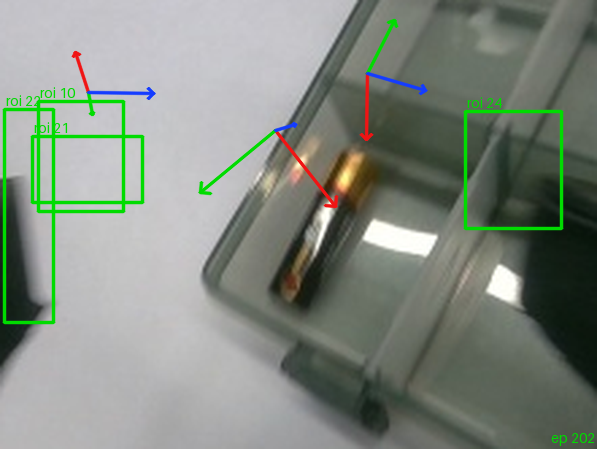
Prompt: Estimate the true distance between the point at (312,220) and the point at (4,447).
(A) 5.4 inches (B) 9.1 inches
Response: A

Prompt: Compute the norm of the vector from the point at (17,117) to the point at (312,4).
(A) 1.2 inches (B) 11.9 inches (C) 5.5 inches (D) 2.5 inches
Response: C

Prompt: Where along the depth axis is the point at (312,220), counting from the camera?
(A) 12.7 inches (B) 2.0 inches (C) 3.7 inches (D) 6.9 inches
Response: D

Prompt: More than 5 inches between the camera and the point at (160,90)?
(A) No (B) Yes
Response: B

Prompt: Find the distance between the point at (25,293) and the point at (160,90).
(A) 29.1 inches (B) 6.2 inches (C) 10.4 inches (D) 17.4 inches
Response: B

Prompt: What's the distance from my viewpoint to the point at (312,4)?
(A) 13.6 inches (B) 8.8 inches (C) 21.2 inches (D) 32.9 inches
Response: B

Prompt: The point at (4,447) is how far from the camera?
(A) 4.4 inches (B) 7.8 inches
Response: B

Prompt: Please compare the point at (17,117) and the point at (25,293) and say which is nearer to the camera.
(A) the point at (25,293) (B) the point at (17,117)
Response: A

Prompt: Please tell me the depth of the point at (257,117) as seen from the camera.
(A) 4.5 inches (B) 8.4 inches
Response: B

